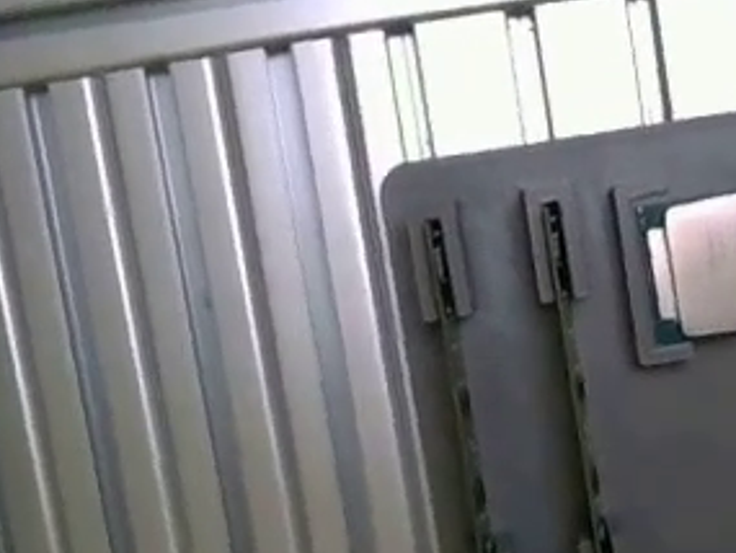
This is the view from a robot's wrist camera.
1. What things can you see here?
Ribbed metal surface, grey holder, two upright sticks, computer chip
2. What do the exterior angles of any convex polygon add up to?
360 degrees
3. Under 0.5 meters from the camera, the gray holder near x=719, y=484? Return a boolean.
true
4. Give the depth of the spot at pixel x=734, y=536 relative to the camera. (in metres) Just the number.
0.321
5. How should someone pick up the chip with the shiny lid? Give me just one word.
Gently
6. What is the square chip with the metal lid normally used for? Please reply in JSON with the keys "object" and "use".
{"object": "cpu", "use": "running a computer's instructions and calculations"}
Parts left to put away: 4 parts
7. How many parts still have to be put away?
4 parts
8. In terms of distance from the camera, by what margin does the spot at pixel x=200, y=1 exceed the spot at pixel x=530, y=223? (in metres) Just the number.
0.047
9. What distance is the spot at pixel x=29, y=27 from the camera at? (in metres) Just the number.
0.351
